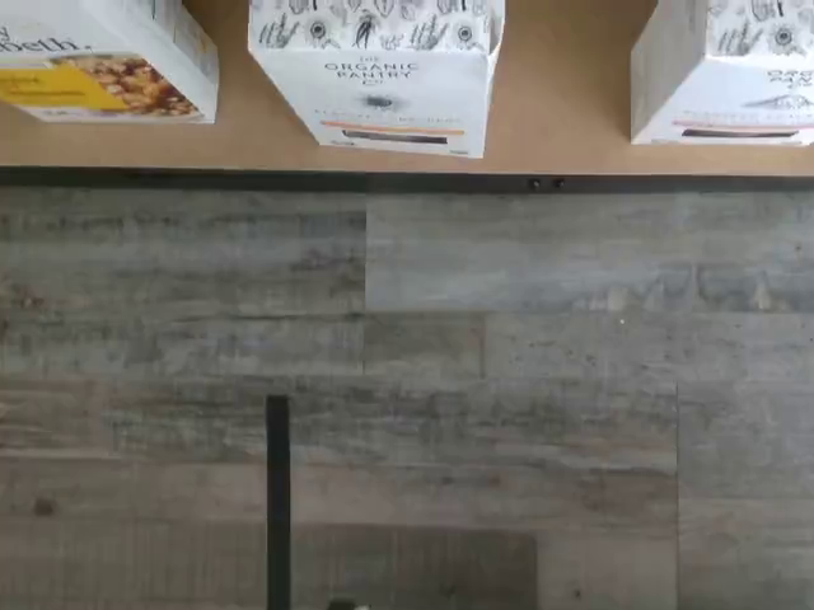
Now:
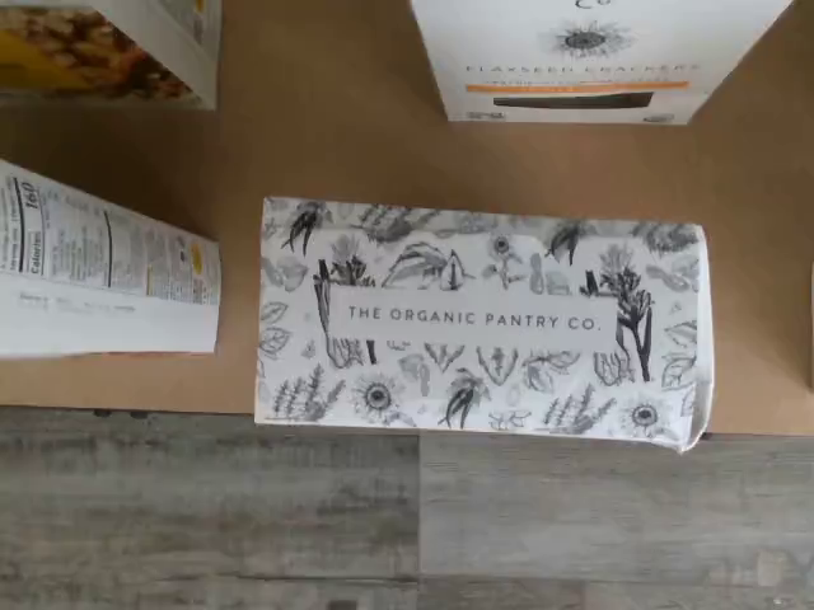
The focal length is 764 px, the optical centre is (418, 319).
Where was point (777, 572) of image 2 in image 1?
[622, 300]
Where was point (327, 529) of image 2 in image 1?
[297, 281]
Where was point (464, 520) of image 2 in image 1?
[399, 272]
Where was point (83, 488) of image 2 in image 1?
[113, 255]
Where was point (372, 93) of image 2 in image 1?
out of view
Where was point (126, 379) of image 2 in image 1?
[151, 146]
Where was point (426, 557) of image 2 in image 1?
[370, 298]
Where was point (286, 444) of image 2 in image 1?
[267, 220]
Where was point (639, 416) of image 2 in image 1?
[463, 37]
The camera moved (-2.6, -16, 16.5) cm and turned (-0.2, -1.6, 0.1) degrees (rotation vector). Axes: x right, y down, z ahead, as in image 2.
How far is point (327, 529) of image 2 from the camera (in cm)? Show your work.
In image 1: (297, 281)
Lens distortion: small
Without the rotation = (297, 281) rotated by (0.2, 1.6, -0.1) degrees = (319, 279)
Parallax in y = 279 - 529 = -250 px
Pixels from centre = 279 - 319 = -40 px
Depth = (focal length * move down - pixels from centre * move ahead) / parallax = (764 * (-16) - (-40) * 16.5) / (-250) = (-12224 - (-660)) / (-250) = -11564 / (-250) = 46.3 cm
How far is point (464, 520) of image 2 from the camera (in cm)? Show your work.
In image 1: (399, 272)
Lens distortion: small
Without the rotation = (399, 272) rotated by (0.2, 1.6, -0.1) degrees = (420, 269)
Parallax in y = 269 - 520 = -251 px
Pixels from centre = 269 - 319 = -50 px
Depth = (focal length * move down - pixels from centre * move ahead) / parallax = (764 * (-16) - (-50) * 16.5) / (-251) = (-12224 - (-825)) / (-251) = -11399 / (-251) = 45.4 cm
